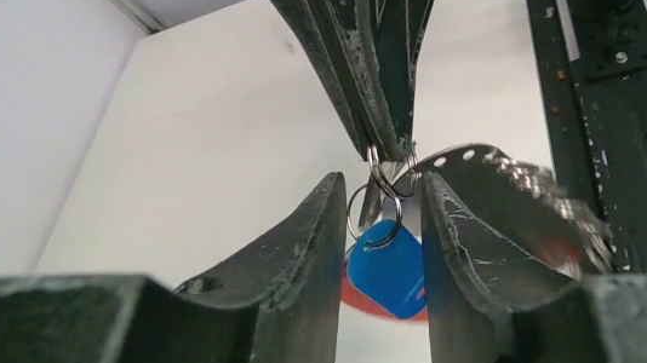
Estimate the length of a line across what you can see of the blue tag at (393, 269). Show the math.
Physical span ≈ 2.0 cm
Edges: (373, 299), (415, 238)
Apparent span = √((415 - 373)² + (299 - 238)²) = 74 px
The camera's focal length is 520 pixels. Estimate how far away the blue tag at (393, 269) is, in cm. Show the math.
Distance = focal length · physical span / apparent span = 520 · 2.0 / 74 = 14.1 cm
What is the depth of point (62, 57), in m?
0.828
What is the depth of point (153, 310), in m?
0.036
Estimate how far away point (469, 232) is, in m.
0.099
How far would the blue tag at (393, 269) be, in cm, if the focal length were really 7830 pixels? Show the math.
Distance = focal length · physical span / apparent span = 7830 · 2.0 / 74 = 211.6 cm
